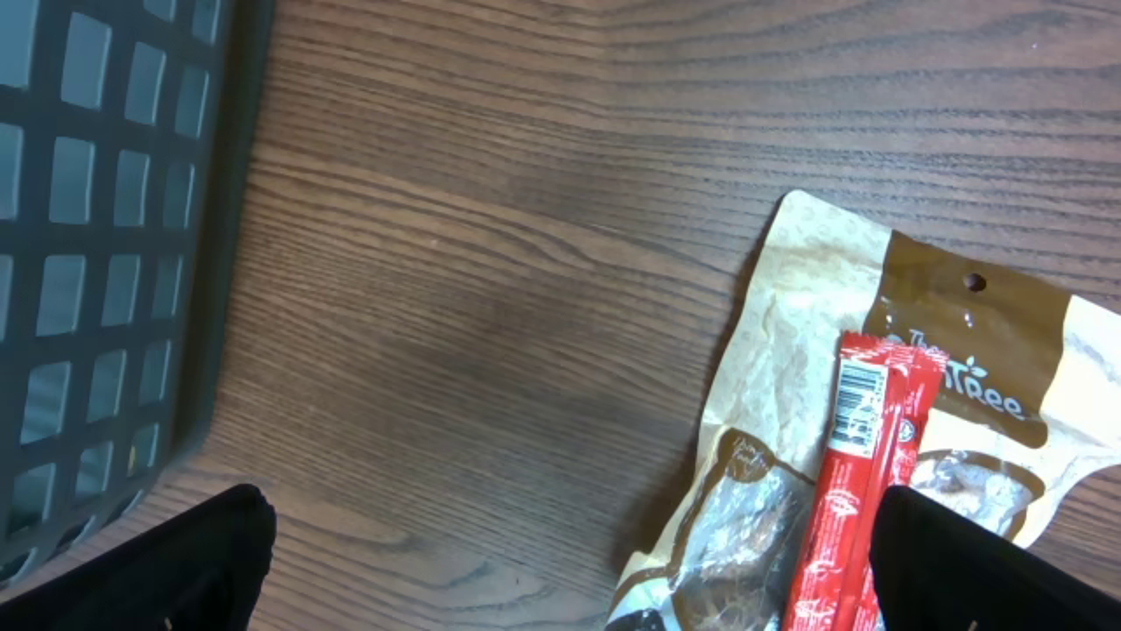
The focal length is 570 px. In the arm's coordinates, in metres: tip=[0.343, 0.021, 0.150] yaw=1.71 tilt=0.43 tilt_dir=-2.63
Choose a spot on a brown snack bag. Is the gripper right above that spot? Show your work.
Brown snack bag: at (1022, 437)
Spot straight below the gripper: (619, 374)
Offset right in the picture: about 0.149 m
Offset up in the picture: about -0.014 m
Picture right, in the arm's axes = (cos(yaw), sin(yaw)) = (cos(1.71), sin(1.71)) = (-0.139, 0.990)
Picture up, in the arm's axes = (-sin(yaw), cos(yaw)) = (-0.990, -0.139)
Move = offset right * picture right + offset up * picture up = 0.149 * (-0.139, 0.990) + (-0.014) * (-0.990, -0.139) = (-0.007, 0.149) m
New position = tip + move = (0.343, 0.021) + (-0.007, 0.149) = (0.336, 0.170) m
Distance to move = sqrt((-0.007)^2 + 0.149^2) = 0.149 m
Lined up (within 0.02 m)? 0.149 >= 0.02, so no
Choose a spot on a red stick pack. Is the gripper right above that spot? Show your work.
Red stick pack: at (888, 374)
Spot straight below the gripper: (619, 374)
Offset right in the picture: about 0.097 m
Offset up in the picture: about 0.009 m
Picture right, in the arm's axes = (cos(yaw), sin(yaw)) = (cos(1.71), sin(1.71)) = (-0.139, 0.990)
Picture up, in the arm's axes = (-sin(yaw), cos(yaw)) = (-0.990, -0.139)
Move = offset right * picture right + offset up * picture up = 0.097 * (-0.139, 0.990) + 0.009 * (-0.990, -0.139) = (-0.022, 0.095) m
New position = tip + move = (0.343, 0.021) + (-0.022, 0.095) = (0.321, 0.116) m
Distance to move = sqrt((-0.022)^2 + 0.095^2) = 0.098 m
Lined up (within 0.02 m)? 0.098 >= 0.02, so no
